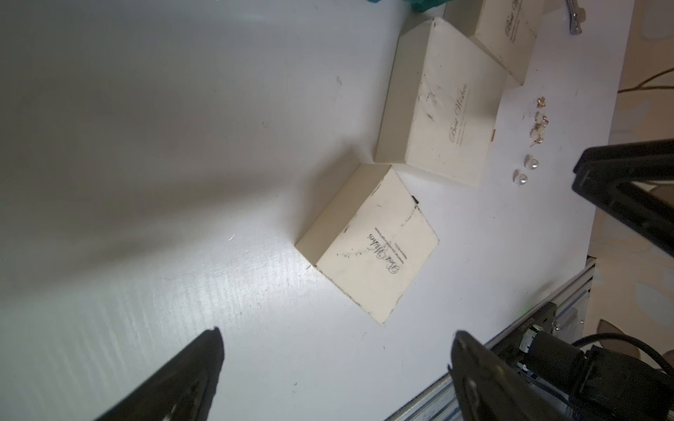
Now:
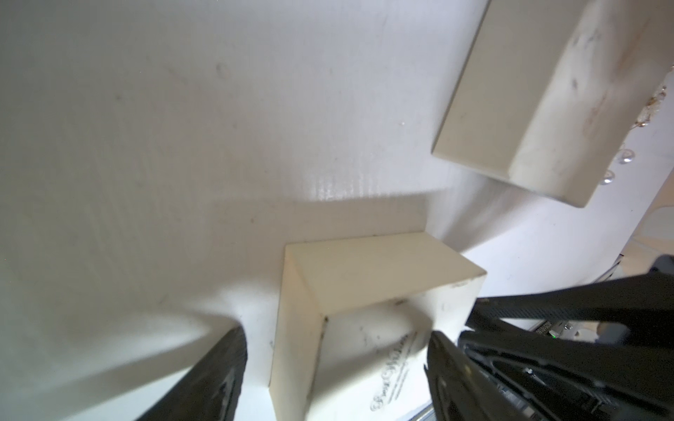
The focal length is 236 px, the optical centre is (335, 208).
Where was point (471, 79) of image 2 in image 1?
[386, 119]
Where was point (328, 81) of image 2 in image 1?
[311, 124]
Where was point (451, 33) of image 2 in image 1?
[370, 99]
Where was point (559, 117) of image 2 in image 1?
[426, 131]
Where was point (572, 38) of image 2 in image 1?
[417, 97]
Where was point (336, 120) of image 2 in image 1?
[316, 142]
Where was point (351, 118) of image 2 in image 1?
[324, 141]
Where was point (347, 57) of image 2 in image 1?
[318, 114]
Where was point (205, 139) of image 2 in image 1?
[257, 151]
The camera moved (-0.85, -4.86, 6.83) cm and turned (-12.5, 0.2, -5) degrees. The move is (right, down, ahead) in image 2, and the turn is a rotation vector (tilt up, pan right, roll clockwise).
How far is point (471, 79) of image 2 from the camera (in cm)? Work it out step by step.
In image 1: (386, 119)
Lens distortion: small, but non-square pixels can throw off triangulation
Depth ~ 9.0 cm
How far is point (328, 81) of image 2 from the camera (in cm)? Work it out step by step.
In image 1: (311, 124)
Lens distortion: small, but non-square pixels can throw off triangulation
Depth ~ 7.1 cm
